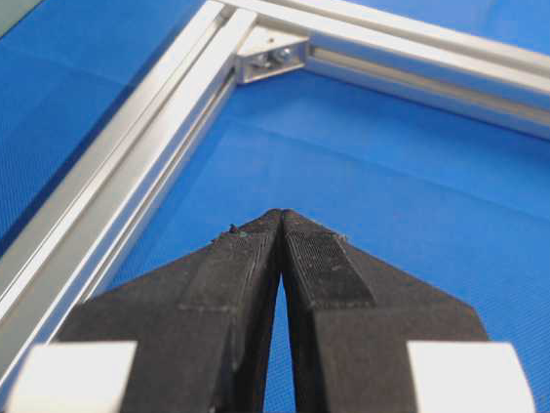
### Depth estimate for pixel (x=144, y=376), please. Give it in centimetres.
Maybe 6.3 centimetres.

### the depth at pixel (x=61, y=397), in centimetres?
Estimated at 6.1 centimetres.

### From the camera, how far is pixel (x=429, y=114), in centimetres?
Roughly 31.2 centimetres from the viewpoint.

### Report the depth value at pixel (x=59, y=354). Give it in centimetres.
Its depth is about 6.6 centimetres.

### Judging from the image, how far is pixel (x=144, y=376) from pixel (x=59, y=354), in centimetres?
~1.0 centimetres

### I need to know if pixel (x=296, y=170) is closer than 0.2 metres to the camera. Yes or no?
No.

